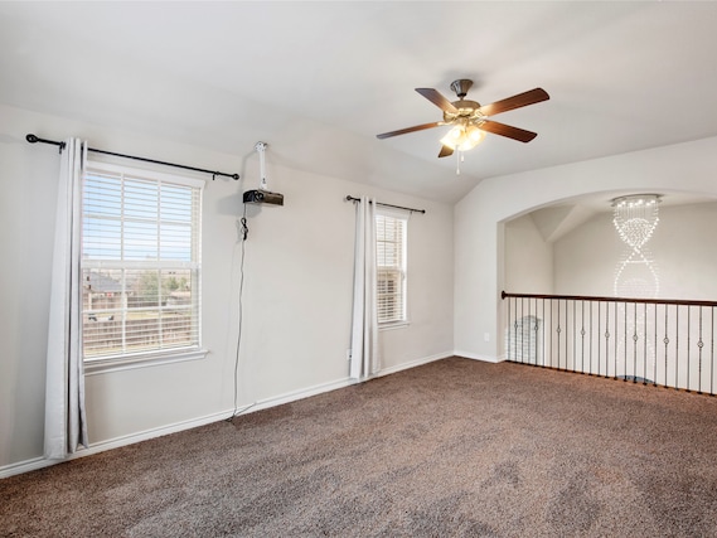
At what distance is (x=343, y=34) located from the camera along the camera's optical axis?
226 cm

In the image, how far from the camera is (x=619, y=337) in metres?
7.69

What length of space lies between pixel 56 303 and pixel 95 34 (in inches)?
67.2

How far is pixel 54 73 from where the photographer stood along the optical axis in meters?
2.51

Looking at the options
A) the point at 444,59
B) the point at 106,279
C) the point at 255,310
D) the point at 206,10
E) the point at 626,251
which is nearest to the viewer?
the point at 206,10

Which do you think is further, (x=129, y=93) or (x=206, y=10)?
(x=129, y=93)

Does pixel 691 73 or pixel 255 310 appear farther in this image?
pixel 255 310

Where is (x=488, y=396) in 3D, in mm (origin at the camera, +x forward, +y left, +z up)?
(4034, -1394, -1360)

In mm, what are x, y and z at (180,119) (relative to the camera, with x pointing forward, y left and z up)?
(3091, 1403, 1190)

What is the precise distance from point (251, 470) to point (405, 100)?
2.98 m

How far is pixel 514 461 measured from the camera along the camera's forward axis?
265cm

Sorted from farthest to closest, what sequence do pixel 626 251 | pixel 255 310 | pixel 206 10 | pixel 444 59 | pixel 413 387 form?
pixel 626 251 > pixel 413 387 > pixel 255 310 > pixel 444 59 > pixel 206 10

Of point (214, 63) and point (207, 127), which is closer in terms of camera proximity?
point (214, 63)

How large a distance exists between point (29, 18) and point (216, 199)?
1.60m

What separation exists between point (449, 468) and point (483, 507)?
445 millimetres

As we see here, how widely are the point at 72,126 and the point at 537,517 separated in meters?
3.92

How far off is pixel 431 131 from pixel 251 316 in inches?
100.0

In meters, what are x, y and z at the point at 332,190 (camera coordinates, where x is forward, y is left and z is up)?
(4.39, 0.29, 0.89)

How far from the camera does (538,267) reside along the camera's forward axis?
26.2 ft

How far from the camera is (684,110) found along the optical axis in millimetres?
3176

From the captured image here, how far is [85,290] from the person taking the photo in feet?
9.41

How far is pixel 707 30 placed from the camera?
7.02 ft

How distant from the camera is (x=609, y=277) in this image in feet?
25.3
